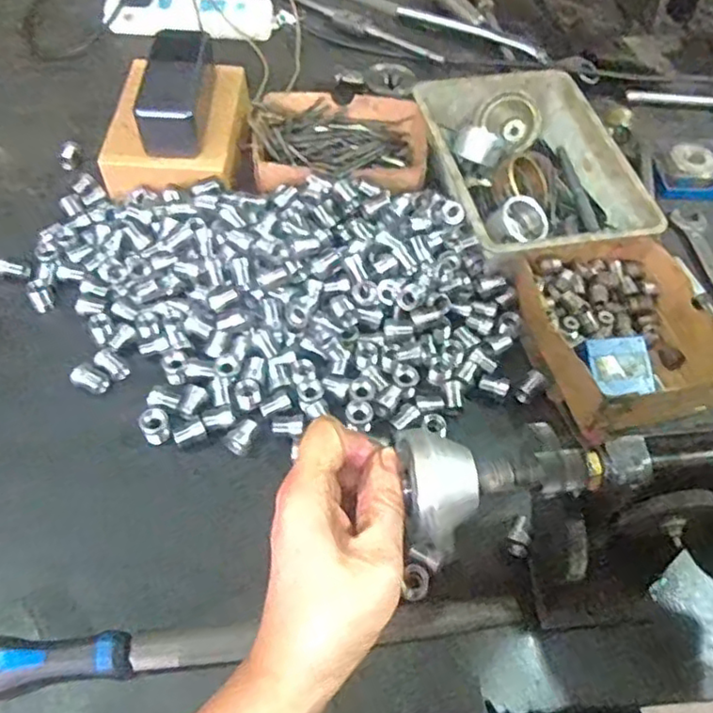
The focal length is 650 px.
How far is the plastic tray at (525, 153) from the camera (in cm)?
64.4
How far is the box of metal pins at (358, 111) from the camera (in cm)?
66.7
